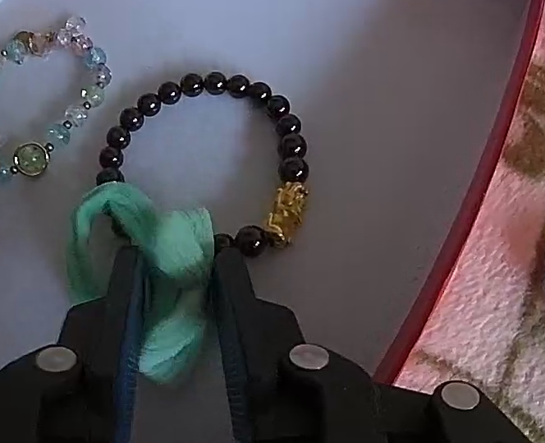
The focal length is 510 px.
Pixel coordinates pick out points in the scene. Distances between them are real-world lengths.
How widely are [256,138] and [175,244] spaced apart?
4.8cm

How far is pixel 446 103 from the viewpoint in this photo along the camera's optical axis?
150 millimetres

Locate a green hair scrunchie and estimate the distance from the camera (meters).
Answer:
[159, 226], 0.123 meters

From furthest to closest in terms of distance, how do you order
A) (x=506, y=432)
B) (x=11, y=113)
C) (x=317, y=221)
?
(x=11, y=113)
(x=317, y=221)
(x=506, y=432)

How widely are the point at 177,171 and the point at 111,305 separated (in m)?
0.063

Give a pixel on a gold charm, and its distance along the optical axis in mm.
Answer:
[287, 210], 137 mm

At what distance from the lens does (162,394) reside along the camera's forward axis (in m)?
0.123

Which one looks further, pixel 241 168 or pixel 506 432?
pixel 241 168

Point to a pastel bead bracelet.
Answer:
(98, 70)

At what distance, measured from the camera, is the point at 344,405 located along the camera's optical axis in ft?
0.248

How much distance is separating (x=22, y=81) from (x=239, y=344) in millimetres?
137

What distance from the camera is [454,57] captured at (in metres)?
0.156

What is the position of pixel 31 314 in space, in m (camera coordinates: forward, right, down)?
(0.133, -0.067, 0.029)

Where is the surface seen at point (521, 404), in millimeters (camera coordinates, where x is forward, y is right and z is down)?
(116, 67, 50)

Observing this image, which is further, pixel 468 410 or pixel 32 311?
pixel 32 311

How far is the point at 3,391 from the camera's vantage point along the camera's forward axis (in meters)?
0.067

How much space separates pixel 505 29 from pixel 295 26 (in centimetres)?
7.7

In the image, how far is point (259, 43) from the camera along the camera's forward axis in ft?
0.548

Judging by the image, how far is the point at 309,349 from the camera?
0.087 meters

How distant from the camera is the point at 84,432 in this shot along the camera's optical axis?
69 millimetres
